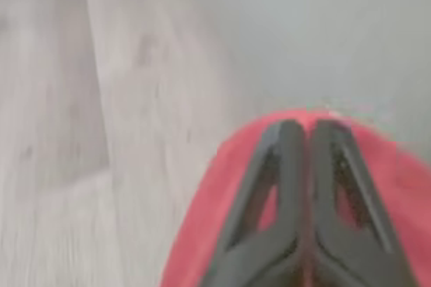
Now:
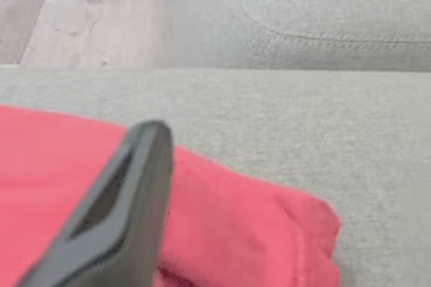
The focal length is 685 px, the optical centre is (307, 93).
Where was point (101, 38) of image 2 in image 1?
[172, 103]
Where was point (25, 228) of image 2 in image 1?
out of view
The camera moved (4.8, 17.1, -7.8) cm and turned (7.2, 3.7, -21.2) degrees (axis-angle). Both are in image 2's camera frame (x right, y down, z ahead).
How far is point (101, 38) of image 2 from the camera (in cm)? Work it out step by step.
Same point in image 1: (172, 103)
Lens distortion: small
With the camera's turn undone = (172, 103) rotated by (-7.2, -3.7, 21.2) degrees = (115, 130)
Parallax in y = 130 − 38 = 92 px
Pixels from centre = 130 − 93 = 37 px
Depth = (focal length × move down − pixels from centre × move ahead) ÷ parallax = (685 × 17.1 − 37 × (-7.8)) ÷ 92 = (11713.5 − (-288.6)) ÷ 92 = 12002.1 ÷ 92 = 130.5 cm
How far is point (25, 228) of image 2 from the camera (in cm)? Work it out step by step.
Same point in image 1: out of view, so can't triangulate
Depth by eye ≈ 17.8 cm
